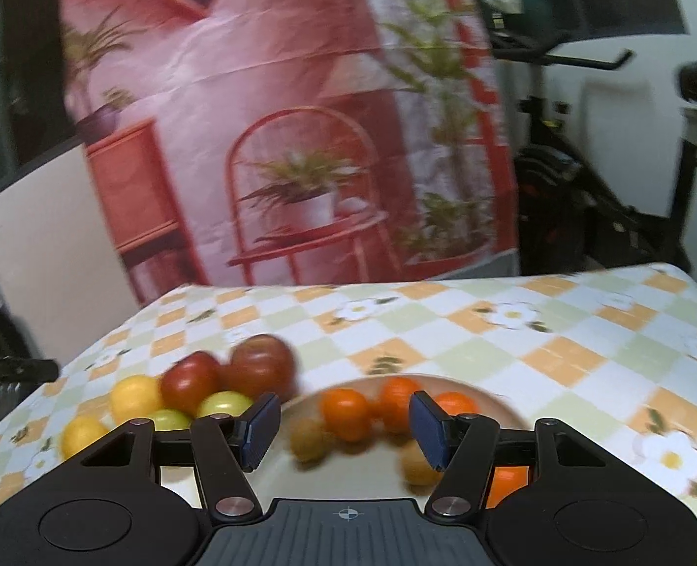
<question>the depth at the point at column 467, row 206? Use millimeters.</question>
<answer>1142 millimeters</answer>
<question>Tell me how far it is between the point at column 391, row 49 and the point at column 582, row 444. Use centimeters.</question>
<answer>111.4 centimeters</answer>
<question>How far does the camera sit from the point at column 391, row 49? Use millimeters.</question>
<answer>913 millimeters</answer>
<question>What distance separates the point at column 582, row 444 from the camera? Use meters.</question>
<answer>0.067 meters</answer>
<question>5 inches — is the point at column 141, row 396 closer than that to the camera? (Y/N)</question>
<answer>N</answer>
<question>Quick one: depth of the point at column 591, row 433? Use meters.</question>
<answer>0.186 meters</answer>
